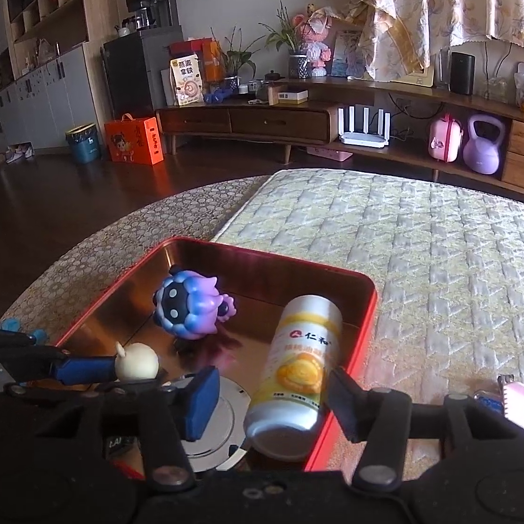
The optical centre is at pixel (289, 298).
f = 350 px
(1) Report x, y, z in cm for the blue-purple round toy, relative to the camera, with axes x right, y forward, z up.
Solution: -6.1, 24.3, -0.8
